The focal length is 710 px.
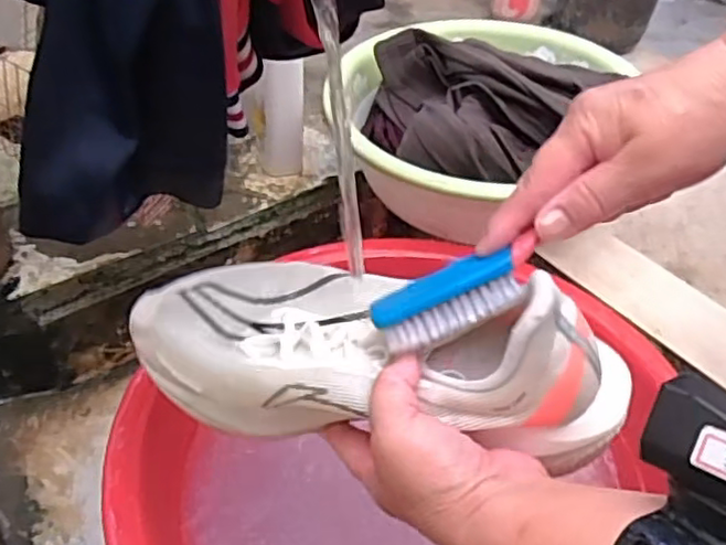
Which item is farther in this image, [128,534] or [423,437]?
[128,534]

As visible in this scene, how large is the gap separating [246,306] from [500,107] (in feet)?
1.361

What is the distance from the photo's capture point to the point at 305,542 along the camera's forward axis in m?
0.546

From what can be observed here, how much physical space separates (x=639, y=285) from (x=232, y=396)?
19.29 inches

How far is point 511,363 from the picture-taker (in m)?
0.322

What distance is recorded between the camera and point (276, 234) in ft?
2.653

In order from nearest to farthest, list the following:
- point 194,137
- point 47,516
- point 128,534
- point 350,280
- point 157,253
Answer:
point 194,137 → point 350,280 → point 128,534 → point 47,516 → point 157,253

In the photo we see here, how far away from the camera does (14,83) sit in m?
0.600

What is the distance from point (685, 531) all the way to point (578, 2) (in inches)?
55.36

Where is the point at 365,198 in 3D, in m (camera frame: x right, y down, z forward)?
(0.003, -0.091, 0.865)

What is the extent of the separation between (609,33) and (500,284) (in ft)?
4.142

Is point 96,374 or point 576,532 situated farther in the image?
point 96,374

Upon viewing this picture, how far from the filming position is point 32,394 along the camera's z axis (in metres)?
0.726

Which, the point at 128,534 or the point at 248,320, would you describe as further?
the point at 128,534

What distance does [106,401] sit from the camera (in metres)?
0.735

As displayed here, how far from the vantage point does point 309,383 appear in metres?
0.376

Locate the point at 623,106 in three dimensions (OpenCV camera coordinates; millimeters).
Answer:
(119, -76, 324)

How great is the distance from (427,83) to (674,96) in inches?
18.68

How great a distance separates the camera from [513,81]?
2.335 feet

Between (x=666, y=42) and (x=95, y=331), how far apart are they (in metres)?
1.852

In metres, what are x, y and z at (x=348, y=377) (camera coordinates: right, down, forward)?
(-0.008, 0.056, 0.373)

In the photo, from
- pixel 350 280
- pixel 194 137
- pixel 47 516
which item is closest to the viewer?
pixel 194 137

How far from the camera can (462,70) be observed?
2.378ft
